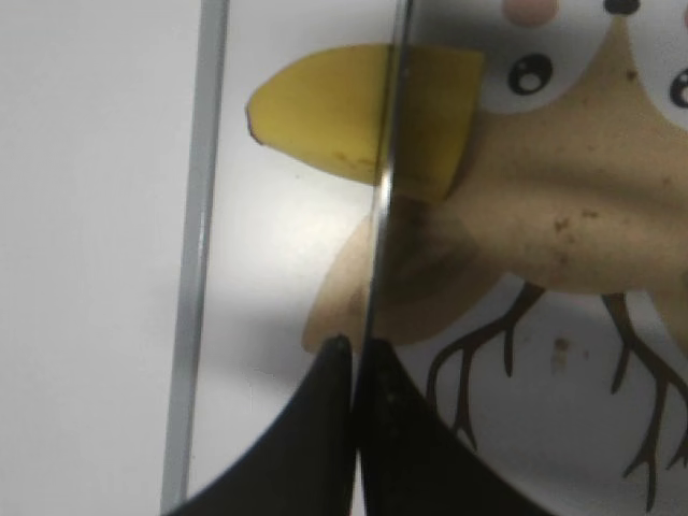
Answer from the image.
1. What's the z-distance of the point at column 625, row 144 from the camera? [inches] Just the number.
5.3
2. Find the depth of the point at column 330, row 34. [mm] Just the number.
144
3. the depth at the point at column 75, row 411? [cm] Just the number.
16.9
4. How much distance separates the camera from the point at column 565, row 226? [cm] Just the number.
13.9
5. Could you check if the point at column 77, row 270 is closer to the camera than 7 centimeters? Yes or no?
no
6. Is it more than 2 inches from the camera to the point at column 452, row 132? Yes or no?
yes
